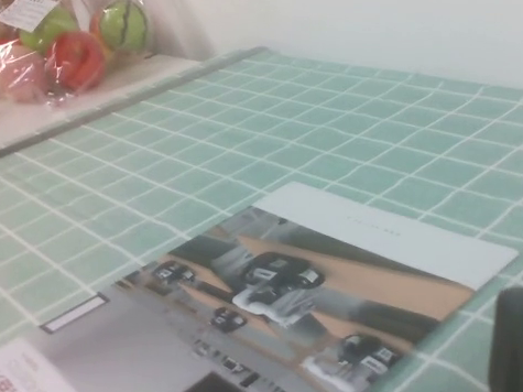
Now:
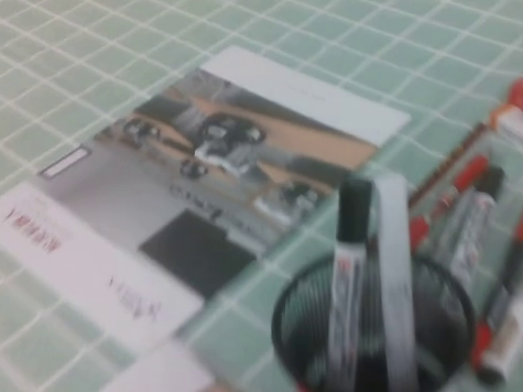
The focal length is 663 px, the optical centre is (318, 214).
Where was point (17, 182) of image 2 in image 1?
[12, 337]
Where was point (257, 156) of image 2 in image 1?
[311, 303]
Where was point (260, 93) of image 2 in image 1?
[320, 230]
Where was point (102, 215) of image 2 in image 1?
[103, 379]
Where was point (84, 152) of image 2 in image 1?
[100, 301]
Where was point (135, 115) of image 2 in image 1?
[170, 257]
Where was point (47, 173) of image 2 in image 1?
[50, 326]
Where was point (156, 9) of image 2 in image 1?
[213, 152]
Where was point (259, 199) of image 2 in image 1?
[310, 359]
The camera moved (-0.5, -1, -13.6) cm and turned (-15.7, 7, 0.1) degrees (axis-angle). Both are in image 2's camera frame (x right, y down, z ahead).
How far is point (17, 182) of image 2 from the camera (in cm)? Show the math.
In image 1: (12, 337)
Lens distortion: small
Without the rotation = (12, 337) rotated by (15.7, -7, -0.1) degrees = (-88, 156)
Parallax in x = -88 - 17 = -105 px
Pixels from centre = -88 - 318 = -406 px
Depth = (focal length · move right - pixels from centre · move ahead) / parallax = (663 · (-0.5) - (-406) · (-13.6)) / (-105) = (-331.5 - 5521.6) / (-105) = -5853.1 / (-105) = 55.7 cm
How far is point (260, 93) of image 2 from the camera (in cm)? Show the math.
In image 1: (320, 230)
Lens distortion: small
Without the rotation = (320, 230) rotated by (15.7, -7, -0.1) degrees = (237, 44)
Parallax in y = 44 - 93 = -49 px
Pixels from centre = 44 - 214 = -170 px
Depth = (focal length · move down - pixels from centre · move ahead) / parallax = (663 · (-1) - (-170) · (-13.6)) / (-49) = (-663 - 2312) / (-49) = -2975 / (-49) = 60.7 cm
